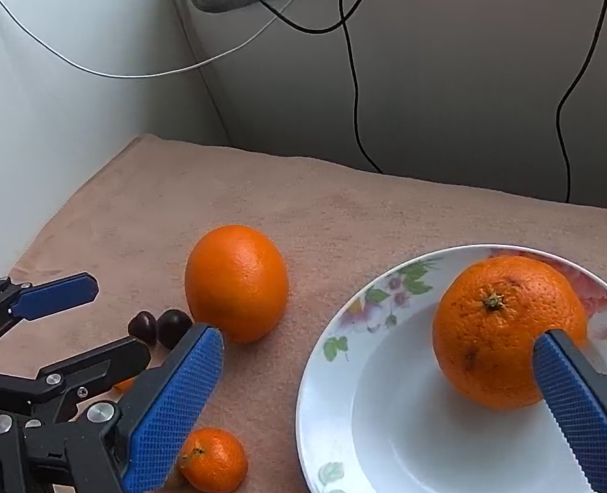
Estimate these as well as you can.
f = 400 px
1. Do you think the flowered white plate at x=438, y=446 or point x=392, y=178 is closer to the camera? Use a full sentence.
In the comparison between the flowered white plate at x=438, y=446 and point x=392, y=178, the closer to the camera is the flowered white plate at x=438, y=446.
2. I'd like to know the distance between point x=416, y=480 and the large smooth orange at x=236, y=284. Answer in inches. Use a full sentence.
The Euclidean distance from point x=416, y=480 to the large smooth orange at x=236, y=284 measures 5.4 inches.
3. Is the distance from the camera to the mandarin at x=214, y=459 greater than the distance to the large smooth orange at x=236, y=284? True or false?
false
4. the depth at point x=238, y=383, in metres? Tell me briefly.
The distance from the camera to point x=238, y=383 is 0.235 metres.
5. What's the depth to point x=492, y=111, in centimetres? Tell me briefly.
Point x=492, y=111 lies at roughly 35.3 centimetres from the camera.
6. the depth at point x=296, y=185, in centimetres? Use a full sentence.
From where the picture was taken, point x=296, y=185 is about 33.6 centimetres away.
